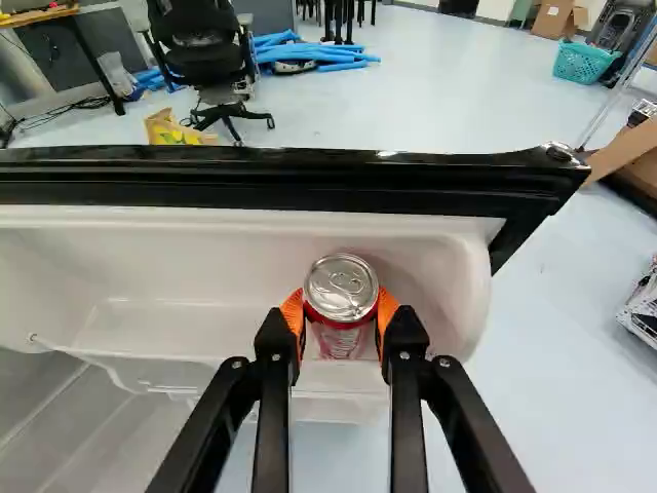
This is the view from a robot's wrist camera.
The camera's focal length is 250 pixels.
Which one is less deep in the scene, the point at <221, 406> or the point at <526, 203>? the point at <221, 406>
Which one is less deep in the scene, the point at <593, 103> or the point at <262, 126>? the point at <262, 126>
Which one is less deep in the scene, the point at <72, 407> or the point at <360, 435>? the point at <72, 407>
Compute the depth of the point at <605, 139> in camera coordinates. 191.9cm
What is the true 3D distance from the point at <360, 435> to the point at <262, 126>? 204.8cm
